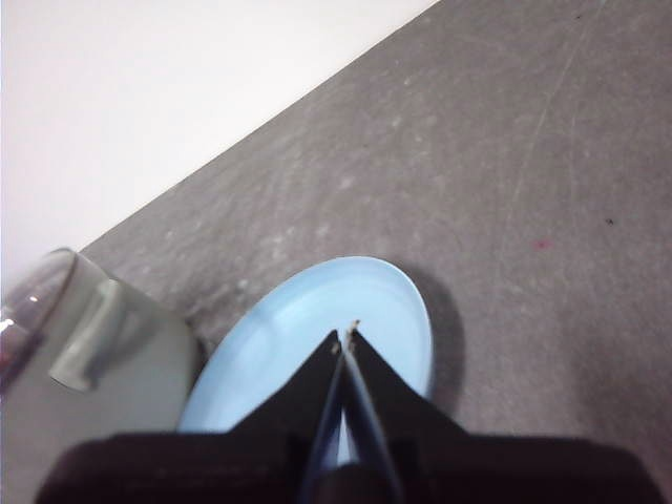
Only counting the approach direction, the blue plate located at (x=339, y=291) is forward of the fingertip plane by 20.5 centimeters.
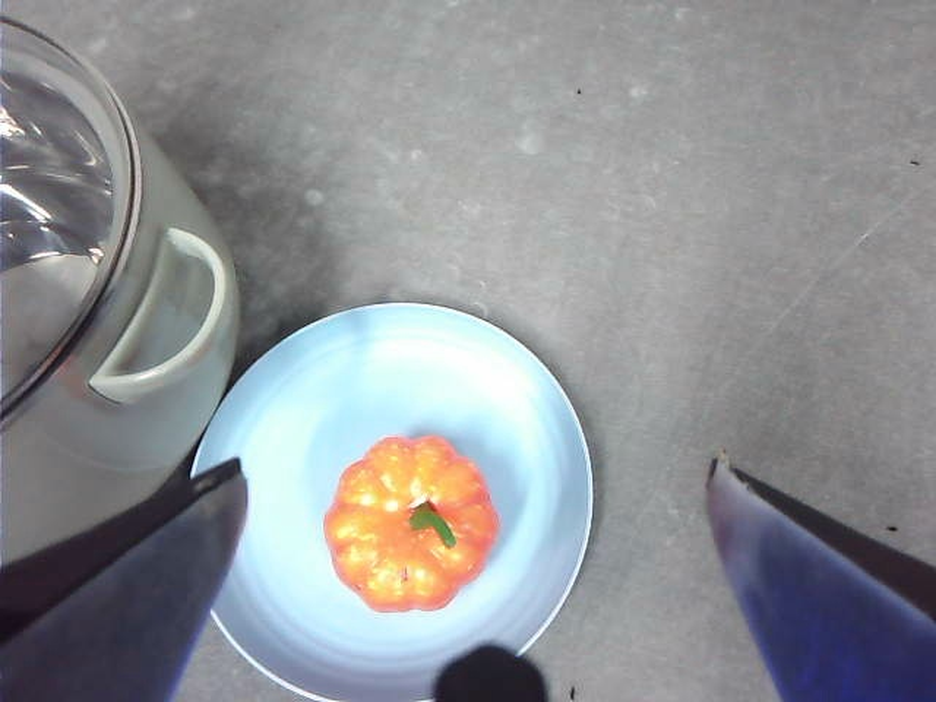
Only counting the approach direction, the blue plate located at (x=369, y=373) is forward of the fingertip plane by 22.9 centimeters.
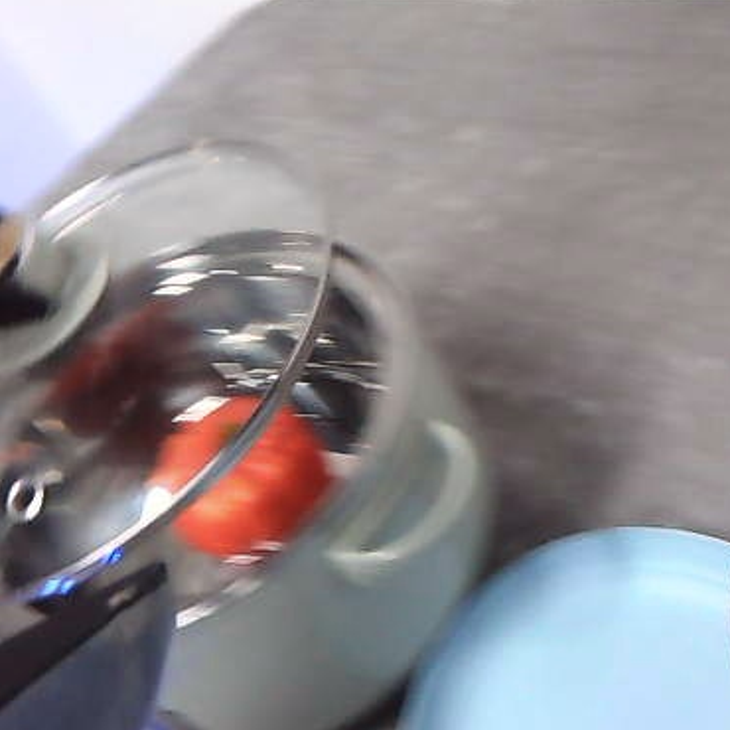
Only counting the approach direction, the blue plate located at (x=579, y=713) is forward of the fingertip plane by 20.4 centimeters.
